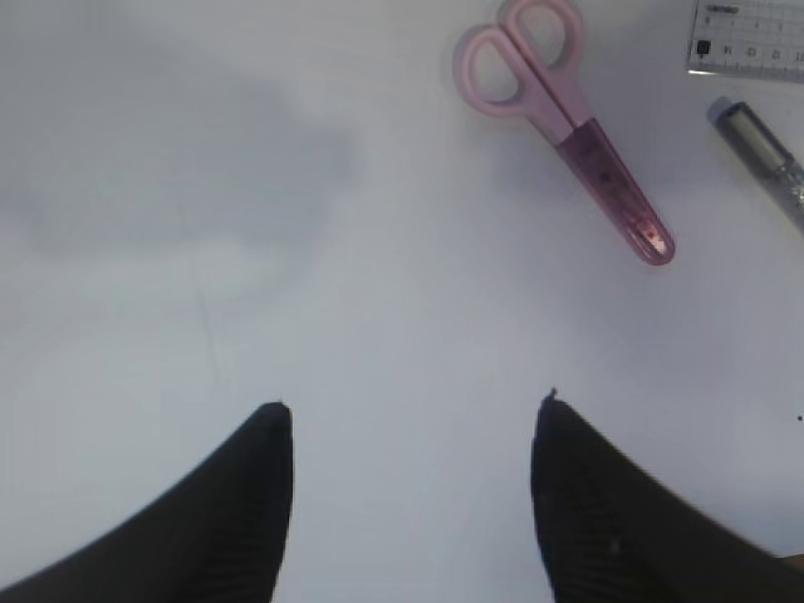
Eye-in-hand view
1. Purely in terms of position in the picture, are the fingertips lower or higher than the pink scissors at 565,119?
lower
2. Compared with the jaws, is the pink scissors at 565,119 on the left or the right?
right
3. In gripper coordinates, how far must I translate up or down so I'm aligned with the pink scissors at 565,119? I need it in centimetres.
4.4 centimetres up
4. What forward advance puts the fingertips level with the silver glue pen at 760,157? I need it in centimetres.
15.3 centimetres
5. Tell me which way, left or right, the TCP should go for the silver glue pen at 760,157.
right
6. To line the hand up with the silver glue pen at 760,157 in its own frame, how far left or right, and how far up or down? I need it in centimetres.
14.1 centimetres right / 2.9 centimetres up
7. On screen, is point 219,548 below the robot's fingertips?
yes
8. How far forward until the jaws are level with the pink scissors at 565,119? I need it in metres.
0.152 metres
